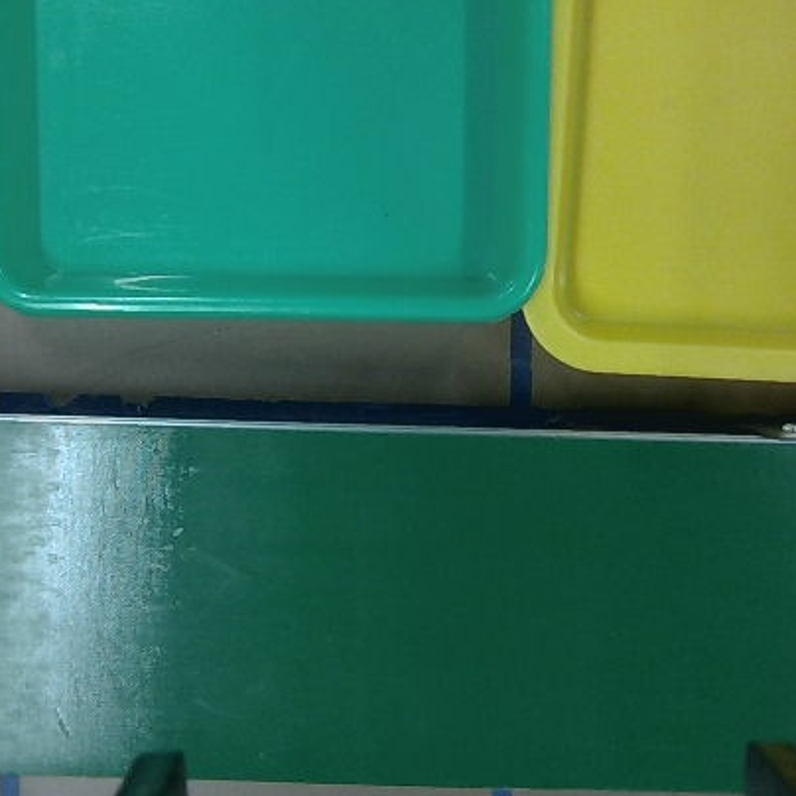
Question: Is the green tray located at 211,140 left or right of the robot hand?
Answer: left

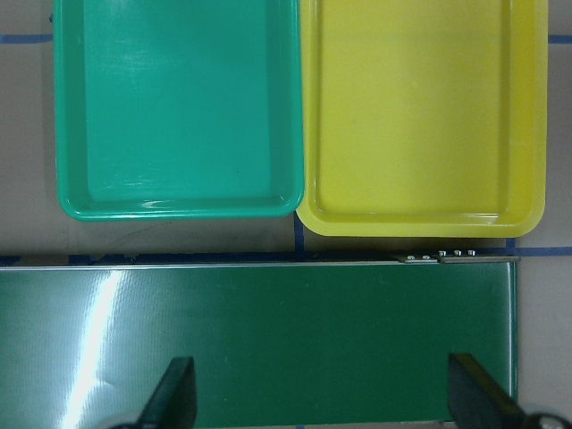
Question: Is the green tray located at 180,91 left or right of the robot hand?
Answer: left

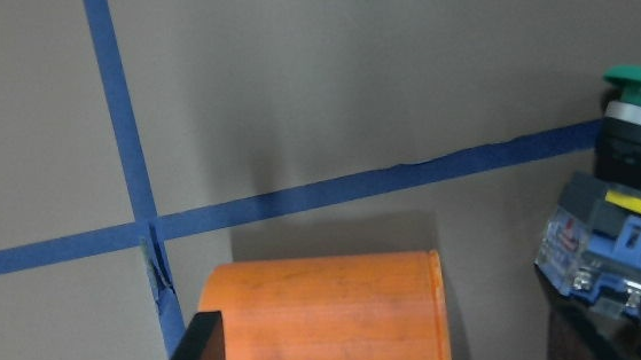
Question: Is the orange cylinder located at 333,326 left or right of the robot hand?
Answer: left

